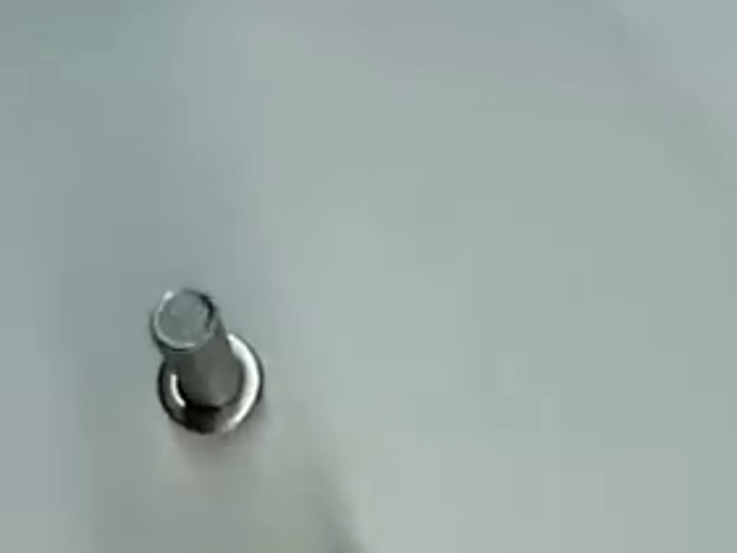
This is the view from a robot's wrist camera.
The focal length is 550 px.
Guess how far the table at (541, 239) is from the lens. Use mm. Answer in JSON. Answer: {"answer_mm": 244}
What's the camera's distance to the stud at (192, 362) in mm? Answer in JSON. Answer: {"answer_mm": 140}
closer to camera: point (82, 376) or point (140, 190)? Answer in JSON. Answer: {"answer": "point (82, 376)"}
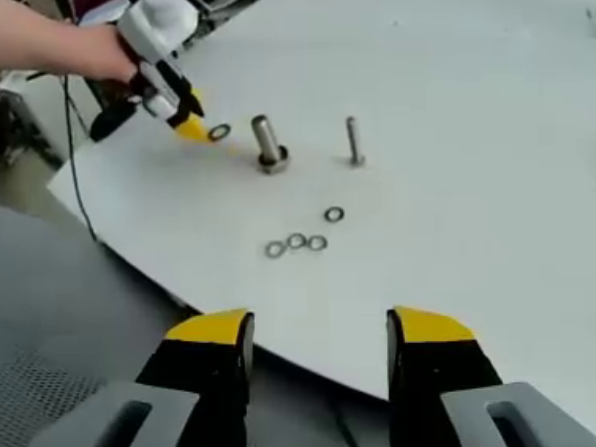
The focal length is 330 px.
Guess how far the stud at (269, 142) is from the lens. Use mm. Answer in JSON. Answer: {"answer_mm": 346}
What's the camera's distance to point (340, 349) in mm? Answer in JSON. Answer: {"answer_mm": 245}
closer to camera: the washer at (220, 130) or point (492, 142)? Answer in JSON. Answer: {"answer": "point (492, 142)"}
